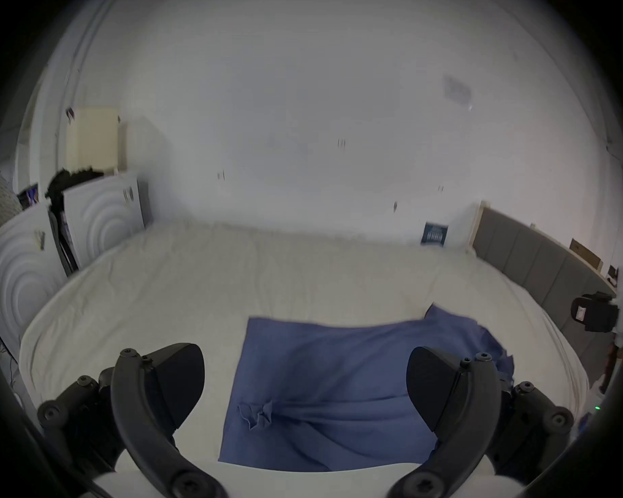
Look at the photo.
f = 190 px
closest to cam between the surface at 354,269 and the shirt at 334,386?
The shirt at 334,386.
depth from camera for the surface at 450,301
About 0.54 m.
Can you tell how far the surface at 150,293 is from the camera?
About 0.43 m.
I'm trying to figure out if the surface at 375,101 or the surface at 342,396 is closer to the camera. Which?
The surface at 342,396.
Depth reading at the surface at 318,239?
About 0.95 m.
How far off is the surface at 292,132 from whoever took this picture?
About 0.87 m.
